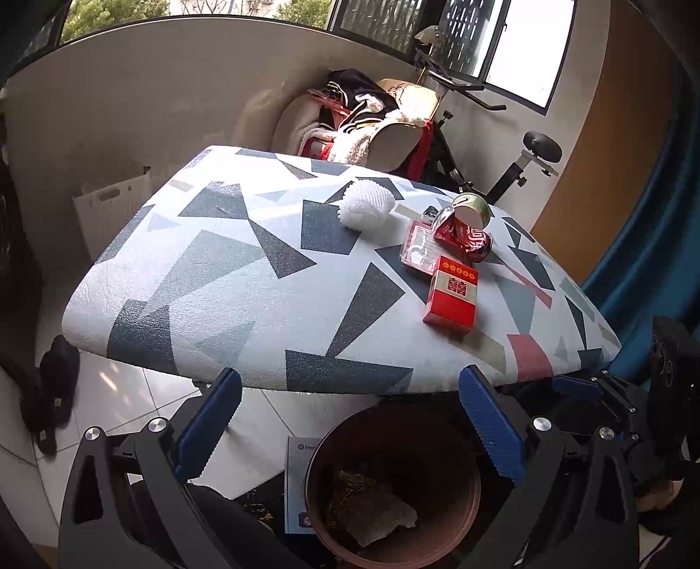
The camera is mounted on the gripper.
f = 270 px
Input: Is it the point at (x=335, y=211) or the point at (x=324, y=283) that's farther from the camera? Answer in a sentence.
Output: The point at (x=335, y=211) is further.
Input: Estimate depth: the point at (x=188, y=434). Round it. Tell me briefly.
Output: 6 centimeters, roughly.
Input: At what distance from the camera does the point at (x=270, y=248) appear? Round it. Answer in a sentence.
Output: It's about 32 centimeters away.
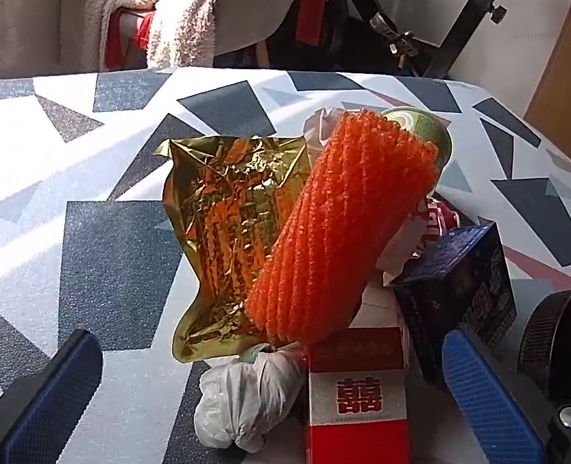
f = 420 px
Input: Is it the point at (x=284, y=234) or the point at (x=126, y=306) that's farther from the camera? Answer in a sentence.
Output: The point at (x=126, y=306) is further.
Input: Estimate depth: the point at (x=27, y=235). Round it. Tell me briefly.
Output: 30 centimeters, roughly.
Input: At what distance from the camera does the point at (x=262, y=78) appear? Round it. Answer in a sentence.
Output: It's about 56 centimeters away.
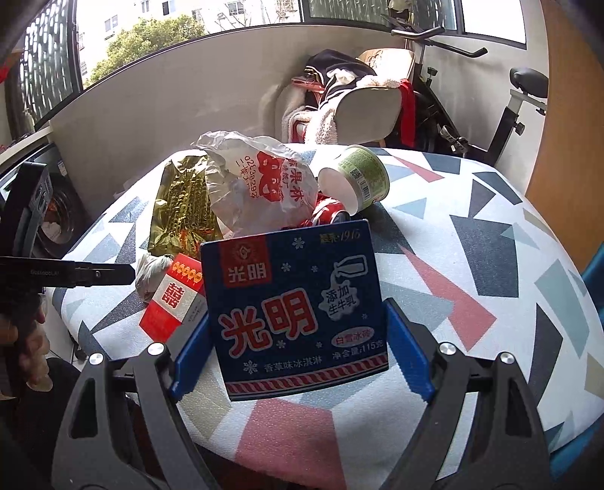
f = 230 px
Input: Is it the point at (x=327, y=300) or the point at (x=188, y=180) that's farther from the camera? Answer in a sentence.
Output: The point at (x=188, y=180) is further.
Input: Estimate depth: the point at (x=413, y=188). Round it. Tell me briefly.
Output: 34 centimeters, roughly.
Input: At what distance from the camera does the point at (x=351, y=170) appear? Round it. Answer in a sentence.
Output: It's about 25 centimeters away.
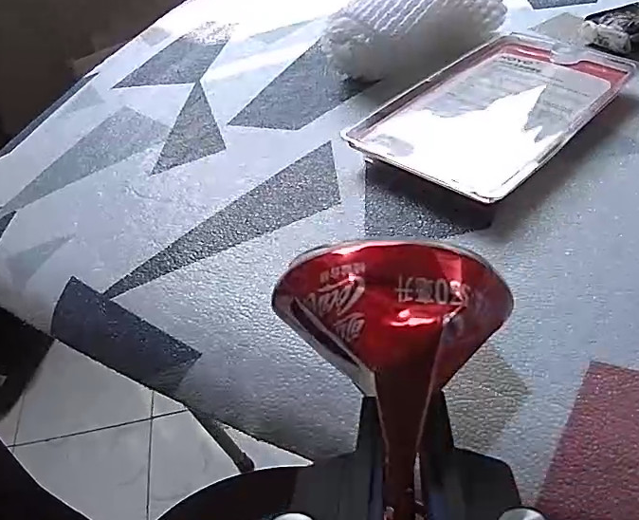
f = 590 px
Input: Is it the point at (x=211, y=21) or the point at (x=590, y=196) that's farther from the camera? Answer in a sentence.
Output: The point at (x=211, y=21) is further.
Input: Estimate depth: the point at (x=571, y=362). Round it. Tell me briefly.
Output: 20 centimeters, roughly.
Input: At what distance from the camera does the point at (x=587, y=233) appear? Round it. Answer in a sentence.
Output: It's about 24 centimeters away.
